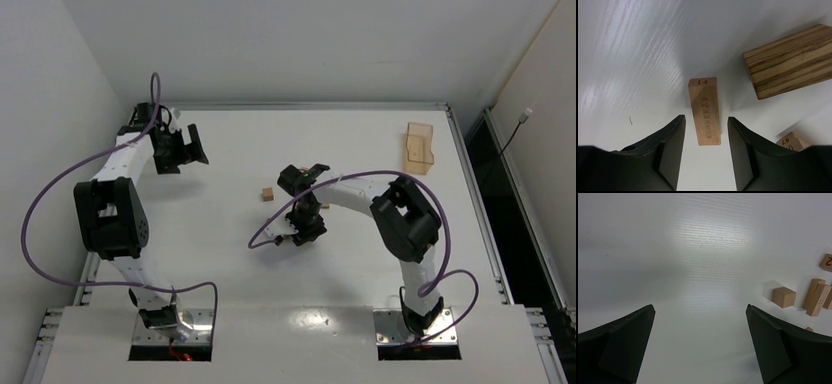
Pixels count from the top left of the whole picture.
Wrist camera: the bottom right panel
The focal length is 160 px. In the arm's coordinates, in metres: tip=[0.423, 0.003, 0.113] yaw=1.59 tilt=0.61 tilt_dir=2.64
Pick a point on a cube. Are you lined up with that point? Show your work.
Cube: pixel (784, 297)
Where the gripper would land, going straight down: (679, 279)
Error right in the image ≈ 0.192 m
Error up in the image ≈ -0.050 m
Image right, in the arm's axes = (cos(yaw), sin(yaw)) = (cos(1.59), sin(1.59)) = (-0.019, 1.000)
Image up, in the arm's axes = (-sin(yaw), cos(yaw)) = (-1.000, -0.019)
Move = error right · image right + error up · image up = 0.192 · (-0.019, 1.000) + (-0.050) · (-1.000, -0.019) = (0.046, 0.193) m
New position = tip + move = (0.423, 0.003) + (0.046, 0.193) = (0.469, 0.196) m
Distance to move = √(0.046² + 0.193²) = 0.198 m
Lined up (within 0.02 m)? 0.198 ≥ 0.02, so no
